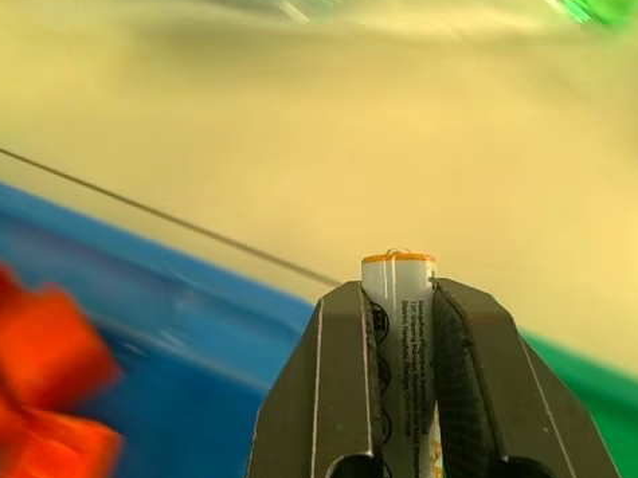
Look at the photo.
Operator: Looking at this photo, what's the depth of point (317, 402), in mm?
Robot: Approximately 62 mm.
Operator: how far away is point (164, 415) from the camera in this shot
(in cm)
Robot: Approximately 19.2 cm.
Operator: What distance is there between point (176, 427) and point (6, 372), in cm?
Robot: Approximately 6.0 cm.
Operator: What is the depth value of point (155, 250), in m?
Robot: Approximately 0.189 m.
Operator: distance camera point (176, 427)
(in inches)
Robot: Approximately 7.5 in.
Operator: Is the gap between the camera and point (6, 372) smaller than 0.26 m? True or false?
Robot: True.
